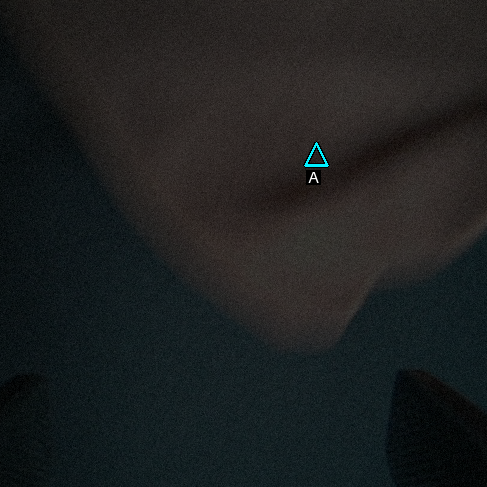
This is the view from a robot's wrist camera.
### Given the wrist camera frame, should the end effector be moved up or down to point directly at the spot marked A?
up

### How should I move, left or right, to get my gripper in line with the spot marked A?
right

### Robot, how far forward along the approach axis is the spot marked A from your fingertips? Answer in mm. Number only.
170

